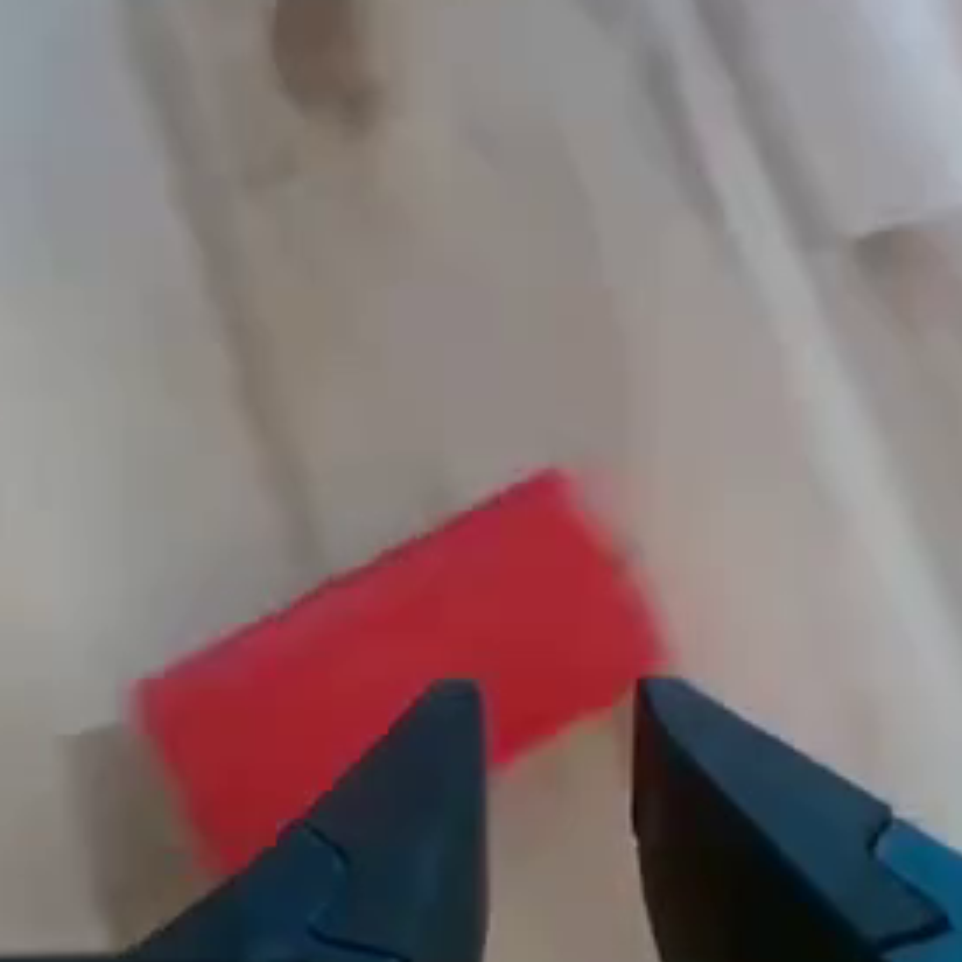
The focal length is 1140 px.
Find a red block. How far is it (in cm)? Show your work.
Position in the image: (501, 606)
Edges: (182, 793), (623, 565)
Apparent size = √((623 − 182)² + (793 − 565)²) = 496 px
Real size ≈ 6.1 cm
Distance = focal length × real size / apparent size = 1140 × 6.1 / 496 = 14.0 cm
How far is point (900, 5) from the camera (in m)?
0.205
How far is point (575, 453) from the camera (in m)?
0.178
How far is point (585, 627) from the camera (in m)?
0.142
